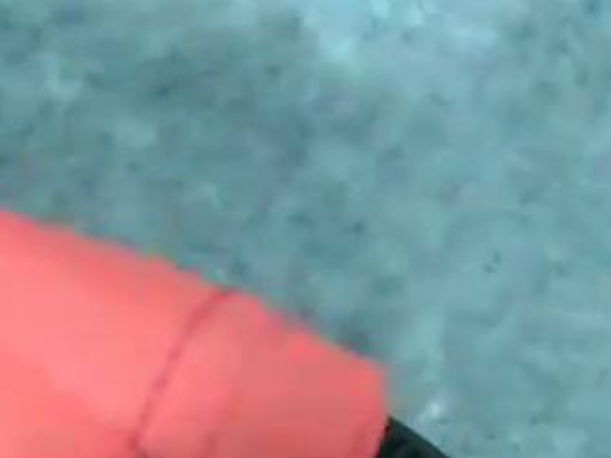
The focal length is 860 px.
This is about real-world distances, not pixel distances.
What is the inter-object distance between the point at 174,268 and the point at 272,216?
17 millimetres

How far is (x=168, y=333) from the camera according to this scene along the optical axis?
0.113 metres

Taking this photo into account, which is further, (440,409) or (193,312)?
(440,409)

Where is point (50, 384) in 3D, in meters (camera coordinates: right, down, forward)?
(-0.034, 0.021, 0.118)

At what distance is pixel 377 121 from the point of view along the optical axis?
0.131m

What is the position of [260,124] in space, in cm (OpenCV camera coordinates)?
(-0.7, -1.6, 13.1)

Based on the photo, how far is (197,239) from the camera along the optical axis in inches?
5.22

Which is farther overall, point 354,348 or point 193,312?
point 354,348

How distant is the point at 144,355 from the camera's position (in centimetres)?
11.3

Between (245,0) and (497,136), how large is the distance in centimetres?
4.3

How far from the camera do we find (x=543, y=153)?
132mm

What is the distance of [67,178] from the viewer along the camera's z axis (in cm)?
13.2

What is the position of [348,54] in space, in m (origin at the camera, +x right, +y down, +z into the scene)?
(0.007, -0.026, 0.130)

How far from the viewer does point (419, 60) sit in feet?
0.428

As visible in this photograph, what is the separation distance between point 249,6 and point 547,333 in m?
0.068

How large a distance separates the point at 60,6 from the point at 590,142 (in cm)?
8.2

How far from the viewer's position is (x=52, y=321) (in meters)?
0.118

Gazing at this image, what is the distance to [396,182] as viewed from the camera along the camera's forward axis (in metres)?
0.132

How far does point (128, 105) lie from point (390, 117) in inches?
1.53

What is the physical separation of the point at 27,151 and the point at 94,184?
11 mm
